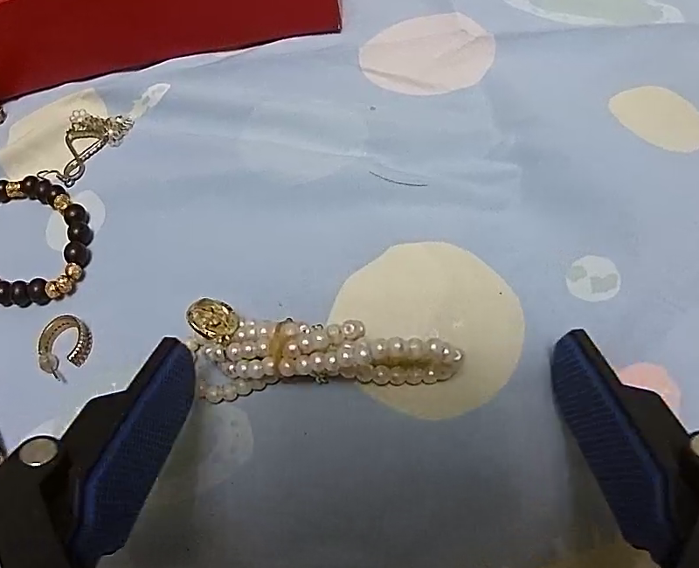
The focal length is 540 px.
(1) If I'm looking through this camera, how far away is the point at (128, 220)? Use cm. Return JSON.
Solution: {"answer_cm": 16}
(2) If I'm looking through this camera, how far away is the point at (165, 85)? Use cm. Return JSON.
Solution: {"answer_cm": 18}
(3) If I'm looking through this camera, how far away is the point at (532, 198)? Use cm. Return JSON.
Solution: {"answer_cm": 14}
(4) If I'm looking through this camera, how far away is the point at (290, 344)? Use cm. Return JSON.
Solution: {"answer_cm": 12}
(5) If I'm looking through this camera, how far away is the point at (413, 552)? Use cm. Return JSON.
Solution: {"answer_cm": 10}
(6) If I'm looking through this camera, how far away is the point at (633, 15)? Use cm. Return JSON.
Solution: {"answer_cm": 17}
